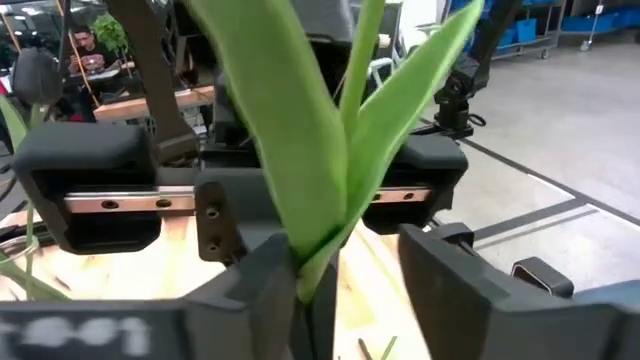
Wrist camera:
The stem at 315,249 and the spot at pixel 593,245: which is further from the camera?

The more distant is the spot at pixel 593,245.

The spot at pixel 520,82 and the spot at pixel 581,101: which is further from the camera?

The more distant is the spot at pixel 520,82.

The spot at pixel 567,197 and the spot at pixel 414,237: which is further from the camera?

The more distant is the spot at pixel 567,197.

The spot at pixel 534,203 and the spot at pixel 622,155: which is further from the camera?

The more distant is the spot at pixel 622,155.

